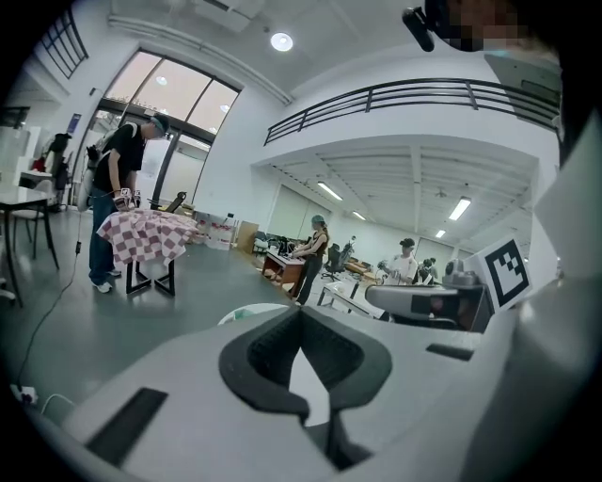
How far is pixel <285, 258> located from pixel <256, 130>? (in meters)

3.75 m.

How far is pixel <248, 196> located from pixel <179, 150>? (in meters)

2.22 m.

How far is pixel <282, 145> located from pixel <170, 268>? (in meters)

2.98 m.

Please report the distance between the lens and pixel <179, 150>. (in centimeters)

249 cm.

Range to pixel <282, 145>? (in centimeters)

274 cm.

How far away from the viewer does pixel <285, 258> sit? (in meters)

2.25 m.

